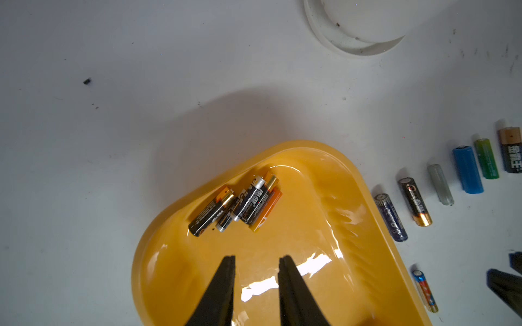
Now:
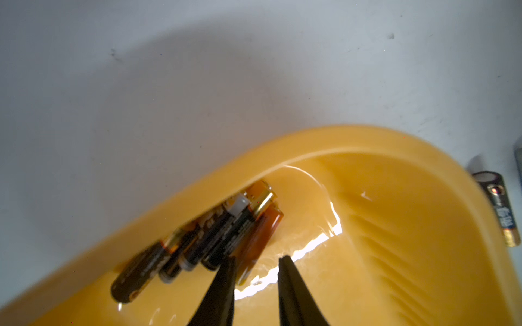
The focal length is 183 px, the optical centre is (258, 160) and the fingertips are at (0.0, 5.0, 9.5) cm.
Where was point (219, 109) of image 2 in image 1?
[250, 134]
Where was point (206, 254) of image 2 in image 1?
[244, 213]
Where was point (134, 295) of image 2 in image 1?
[201, 232]
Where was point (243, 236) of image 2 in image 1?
[263, 204]
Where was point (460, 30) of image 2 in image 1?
[385, 96]
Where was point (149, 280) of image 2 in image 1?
[211, 224]
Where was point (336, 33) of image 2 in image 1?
[313, 96]
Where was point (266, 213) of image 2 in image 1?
[274, 190]
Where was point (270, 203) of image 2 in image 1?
[275, 184]
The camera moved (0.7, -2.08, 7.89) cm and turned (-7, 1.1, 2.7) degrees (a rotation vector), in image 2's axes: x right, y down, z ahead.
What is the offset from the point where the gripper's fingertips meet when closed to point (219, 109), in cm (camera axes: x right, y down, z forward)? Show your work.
In image 1: (250, 134)
Lens distortion: small
With the camera's turn undone = (250, 134) rotated by (7, -1.1, -2.7) degrees = (244, 111)
Disparity in x = 244 - 219 = 25 px
Pixels from centre = 244 - 258 = -14 px
Depth = (focal length × move right - pixels from centre × move ahead) / disparity = (183 × 0.7 - (-14) × 7.89) / 25 = (128.1 - (-110.46)) / 25 = 238.56 / 25 = 9.5 cm
Right of the camera ≈ -2.0 cm
Down from the camera ≈ -2.5 cm
From the fingertips = (right, down, depth) - fingertips = (-2.0, -2.5, 9.5) - (0.0, 5.0, 9.5) = (-2.0, -7.5, 0.0) cm
Between the fingers? no
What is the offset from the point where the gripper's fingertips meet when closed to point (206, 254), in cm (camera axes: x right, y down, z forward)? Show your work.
In image 1: (244, 213)
Lens distortion: small
With the camera's turn undone = (244, 213) rotated by (7, -1.1, -2.7) degrees = (243, 190)
Disparity in y = 190 - 254 = -64 px
Pixels from centre = 190 - 160 = 30 px
Depth = (focal length × move down - pixels from centre × move ahead) / disparity = (183 × (-2.08) - 30 × 7.89) / (-64) = (-380.64 - 236.7) / (-64) = -617.34 / (-64) = 9.6 cm
Right of the camera ≈ -2.7 cm
Down from the camera ≈ 4.7 cm
From the fingertips = (right, down, depth) - fingertips = (-2.7, 4.7, 9.6) - (0.0, 5.0, 9.5) = (-2.7, -0.3, 0.1) cm
Between the fingers? maybe
